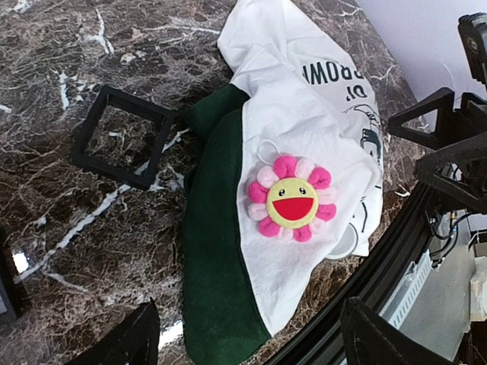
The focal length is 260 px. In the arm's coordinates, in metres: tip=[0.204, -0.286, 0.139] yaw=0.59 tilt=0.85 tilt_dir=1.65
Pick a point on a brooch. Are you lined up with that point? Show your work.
Brooch: pixel (294, 198)
Spot straight below the gripper: (171, 287)
Error right in the image ≈ 0.074 m
Error up in the image ≈ 0.067 m
Image right, in the arm's axes = (cos(yaw), sin(yaw)) = (cos(0.59), sin(0.59)) = (0.831, 0.556)
Image up, in the arm's axes = (-sin(yaw), cos(yaw)) = (-0.556, 0.831)
Move = error right × image right + error up × image up = 0.074 × (0.831, 0.556) + 0.067 × (-0.556, 0.831) = (0.024, 0.097) m
Goal = tip + move = (0.204, -0.286) + (0.024, 0.097) = (0.228, -0.189) m
Length of the move = √(0.024² + 0.097²) = 0.100 m
Lined up (within 0.02 m)? 0.100 ≥ 0.02, so no
